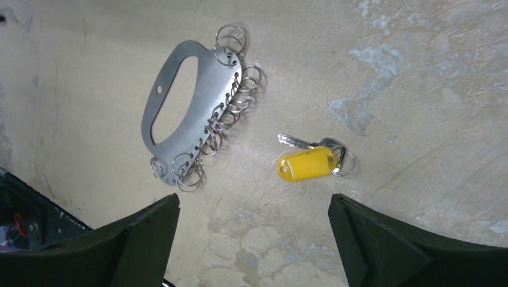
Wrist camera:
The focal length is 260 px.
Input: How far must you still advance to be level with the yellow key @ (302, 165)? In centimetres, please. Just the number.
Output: 4
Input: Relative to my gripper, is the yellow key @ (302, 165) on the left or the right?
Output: right
